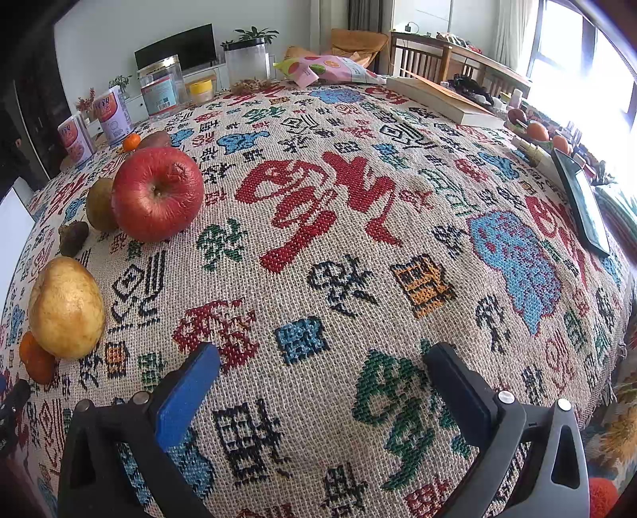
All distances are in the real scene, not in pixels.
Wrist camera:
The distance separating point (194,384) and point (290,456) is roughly 50 mm.
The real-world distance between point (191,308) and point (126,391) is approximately 65 mm.
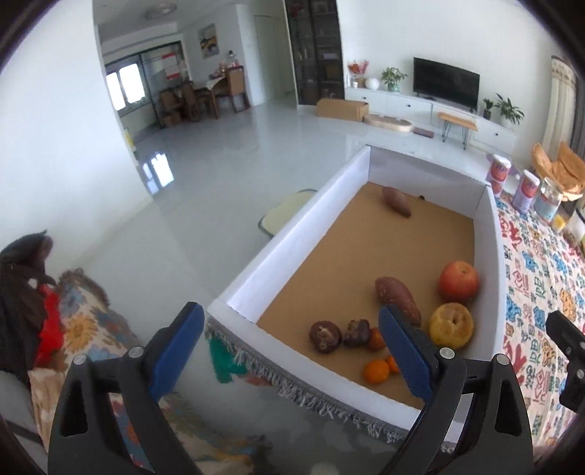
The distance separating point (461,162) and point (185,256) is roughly 2448 mm.
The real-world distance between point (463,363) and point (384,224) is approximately 391 mm.
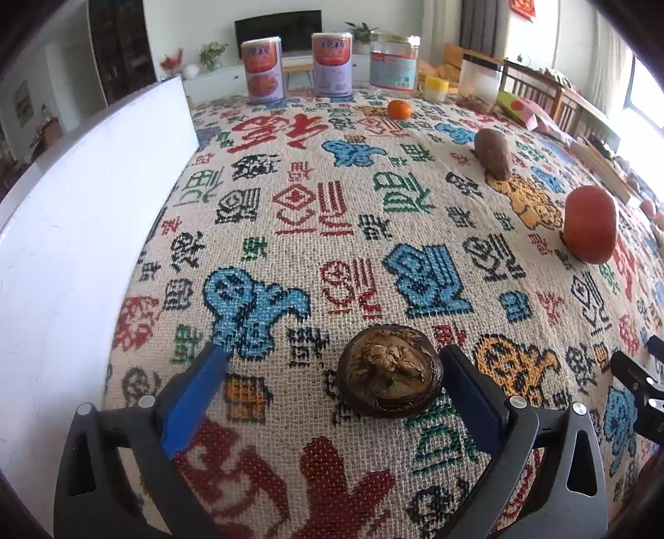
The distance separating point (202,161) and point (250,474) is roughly 272 mm.
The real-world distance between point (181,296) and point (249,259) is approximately 47 mm.
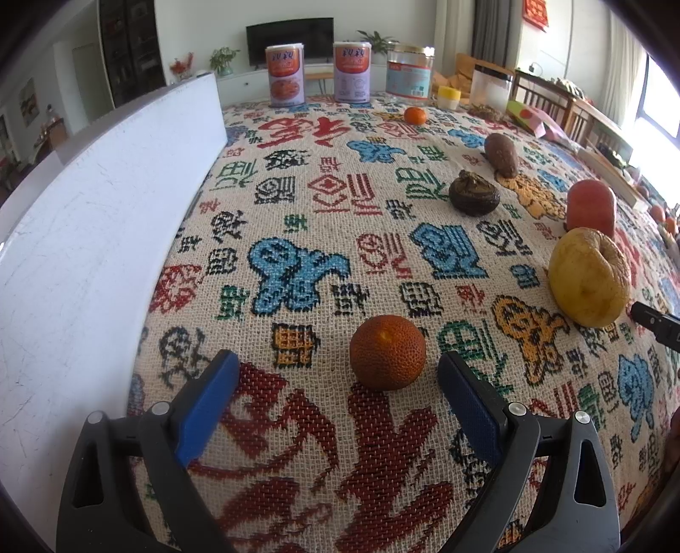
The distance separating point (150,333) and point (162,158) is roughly 120 mm.
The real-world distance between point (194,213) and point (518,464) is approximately 241 mm.
